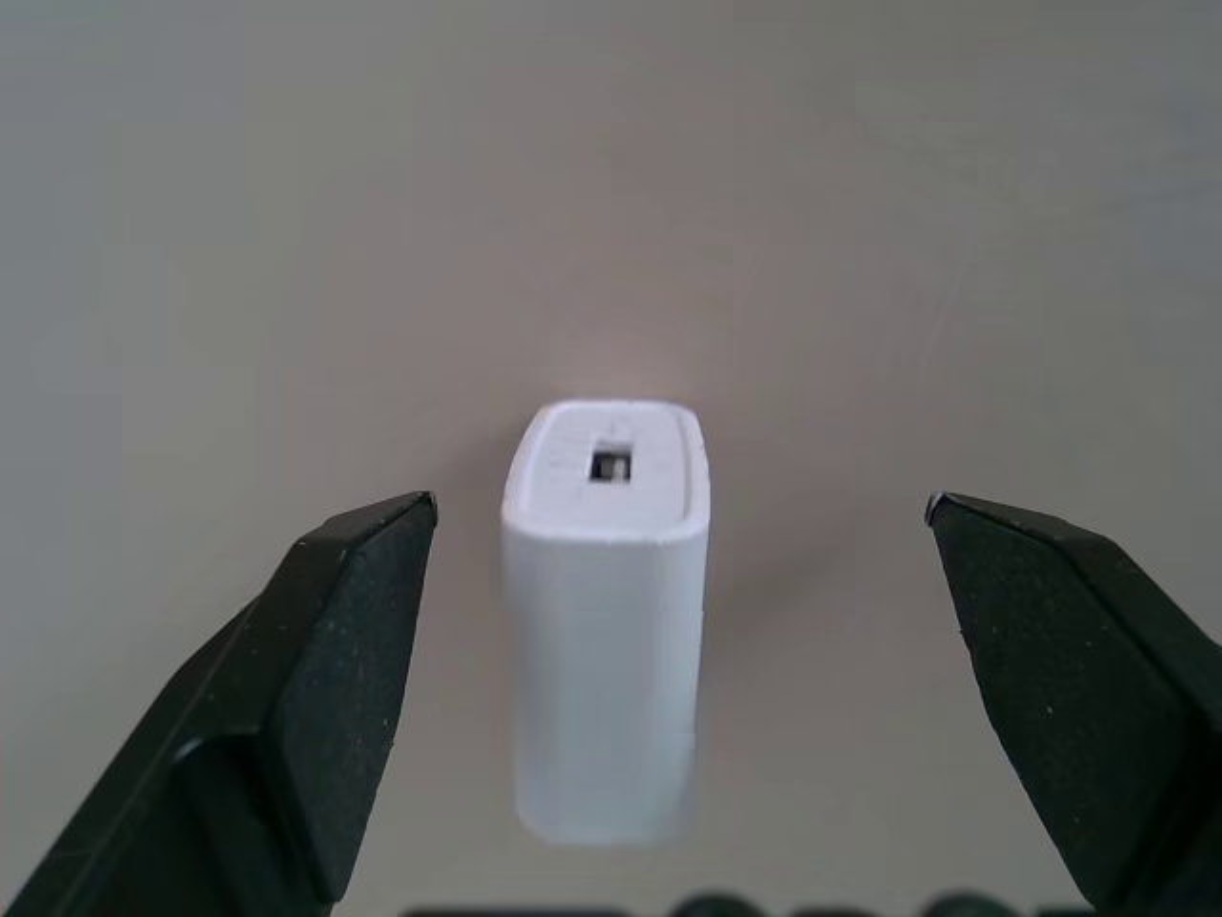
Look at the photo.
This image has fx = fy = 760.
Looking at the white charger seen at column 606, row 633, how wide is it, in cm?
Something like 2.3 cm.

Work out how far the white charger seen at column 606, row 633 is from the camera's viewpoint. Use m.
I'd say 0.089 m.

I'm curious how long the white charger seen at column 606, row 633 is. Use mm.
Around 64 mm, longest side.

